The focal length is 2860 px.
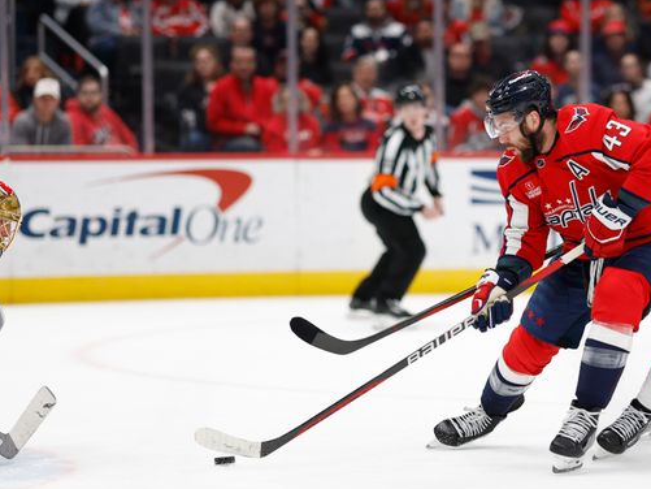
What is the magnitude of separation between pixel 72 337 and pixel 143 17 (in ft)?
11.9

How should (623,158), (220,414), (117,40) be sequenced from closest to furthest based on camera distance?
(623,158)
(220,414)
(117,40)

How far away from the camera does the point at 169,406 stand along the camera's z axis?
9780 mm

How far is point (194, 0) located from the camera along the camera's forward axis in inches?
719

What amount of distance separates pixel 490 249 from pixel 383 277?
2.40 metres

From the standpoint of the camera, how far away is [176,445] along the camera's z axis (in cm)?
834

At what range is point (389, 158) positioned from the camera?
48.4 ft

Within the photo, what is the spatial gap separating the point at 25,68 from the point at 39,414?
855 cm

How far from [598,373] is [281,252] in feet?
31.6

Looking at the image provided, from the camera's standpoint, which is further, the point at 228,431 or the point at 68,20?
the point at 68,20

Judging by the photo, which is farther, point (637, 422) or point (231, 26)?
point (231, 26)

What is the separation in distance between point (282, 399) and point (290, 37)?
734cm

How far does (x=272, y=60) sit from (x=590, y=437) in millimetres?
9959

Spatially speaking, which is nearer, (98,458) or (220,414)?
(98,458)

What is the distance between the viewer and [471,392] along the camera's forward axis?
408 inches

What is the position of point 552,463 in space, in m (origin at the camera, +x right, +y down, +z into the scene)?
(0.61, 0.59, 7.68)

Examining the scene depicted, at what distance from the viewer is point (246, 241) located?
17.1 metres

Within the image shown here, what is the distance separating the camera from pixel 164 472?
24.8 feet

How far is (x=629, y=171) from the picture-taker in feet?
25.0

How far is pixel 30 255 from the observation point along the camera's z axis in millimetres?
16344

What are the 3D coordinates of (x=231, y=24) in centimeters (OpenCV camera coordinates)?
(-59, -140, 1814)

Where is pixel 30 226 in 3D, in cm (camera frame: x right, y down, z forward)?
(-168, -10, 1627)

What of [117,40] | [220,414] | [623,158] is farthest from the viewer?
[117,40]
